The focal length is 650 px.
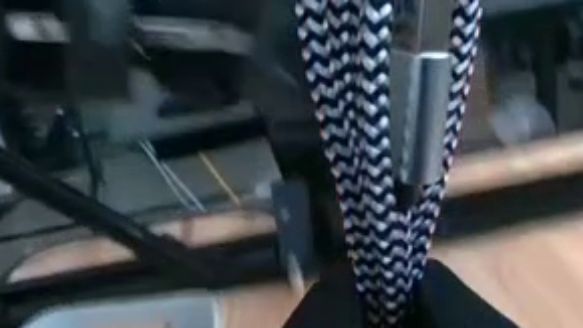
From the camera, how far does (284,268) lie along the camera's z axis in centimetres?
59.7

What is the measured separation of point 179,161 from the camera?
0.961 meters

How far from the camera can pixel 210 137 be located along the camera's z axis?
945mm

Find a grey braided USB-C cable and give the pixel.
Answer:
[382, 79]

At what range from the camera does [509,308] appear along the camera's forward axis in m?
0.494

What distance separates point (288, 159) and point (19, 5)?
32.2cm

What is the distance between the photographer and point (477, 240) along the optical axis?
0.596 m

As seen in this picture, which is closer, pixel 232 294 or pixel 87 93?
pixel 87 93

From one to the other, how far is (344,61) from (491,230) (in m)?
0.556

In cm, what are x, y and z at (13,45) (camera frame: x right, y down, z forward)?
(-12.8, -5.4, 30.3)

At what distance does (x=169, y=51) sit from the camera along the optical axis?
31.2 cm

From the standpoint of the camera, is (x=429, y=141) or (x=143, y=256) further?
(x=143, y=256)

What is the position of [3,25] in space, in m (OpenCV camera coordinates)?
(-0.132, -0.063, 0.303)

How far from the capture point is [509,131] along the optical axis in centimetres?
245.8

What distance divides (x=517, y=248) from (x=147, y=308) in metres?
0.322

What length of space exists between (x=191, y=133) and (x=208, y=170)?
67 mm

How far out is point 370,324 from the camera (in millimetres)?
89

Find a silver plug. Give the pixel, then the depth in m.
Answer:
(425, 57), 0.084 m

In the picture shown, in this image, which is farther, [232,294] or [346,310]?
[232,294]
